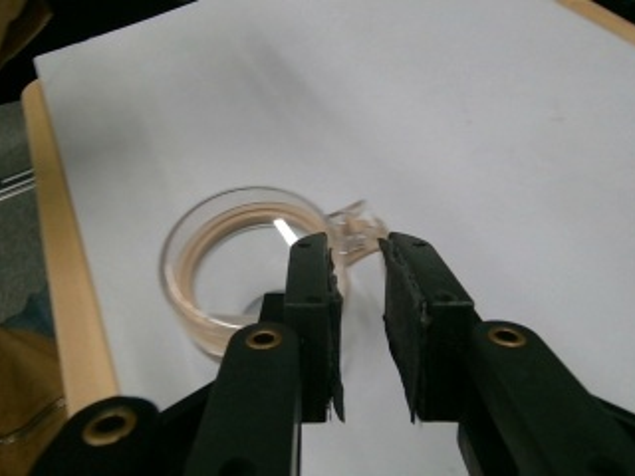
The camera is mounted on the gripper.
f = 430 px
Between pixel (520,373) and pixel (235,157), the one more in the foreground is pixel (520,373).
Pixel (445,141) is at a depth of 34.3 centimeters.
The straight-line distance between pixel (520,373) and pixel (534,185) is 29.0 centimeters.
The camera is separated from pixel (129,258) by 30.7 centimeters.
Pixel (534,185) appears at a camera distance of 31.3 centimeters.
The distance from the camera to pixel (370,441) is 23.1 centimeters.
